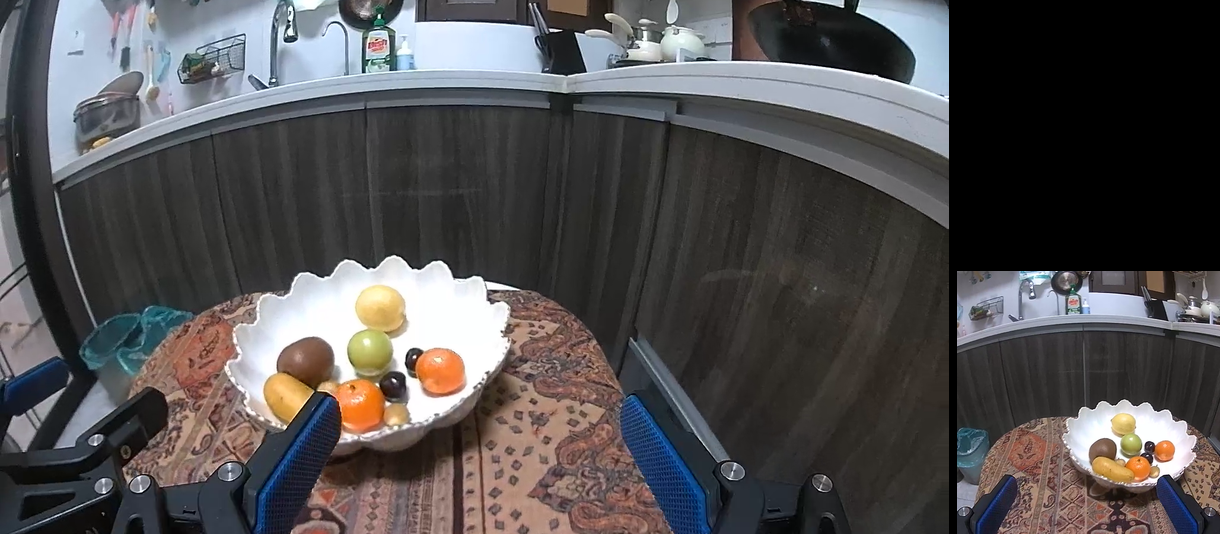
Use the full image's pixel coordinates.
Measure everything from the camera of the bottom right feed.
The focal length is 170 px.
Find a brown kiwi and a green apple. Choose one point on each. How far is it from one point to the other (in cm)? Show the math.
Brown kiwi: pixel (1103, 449), depth ≈ 31.3 cm
Green apple: pixel (1131, 444), depth ≈ 34.2 cm
Offset across the image ≈ 6.2 cm
Depth offset = 34.2 − 31.3 = 2.9 cm
Straight-line distance = √(offset across the image² + depth offset²) = √(6.2² + 2.9²) = 6.8 cm
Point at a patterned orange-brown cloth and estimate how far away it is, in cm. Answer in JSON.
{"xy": [1047, 466], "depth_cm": 34.4}
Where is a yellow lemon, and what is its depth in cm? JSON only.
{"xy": [1123, 424], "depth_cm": 39.7}
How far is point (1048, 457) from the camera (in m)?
0.369
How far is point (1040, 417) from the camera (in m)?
0.876
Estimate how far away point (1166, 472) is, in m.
0.305
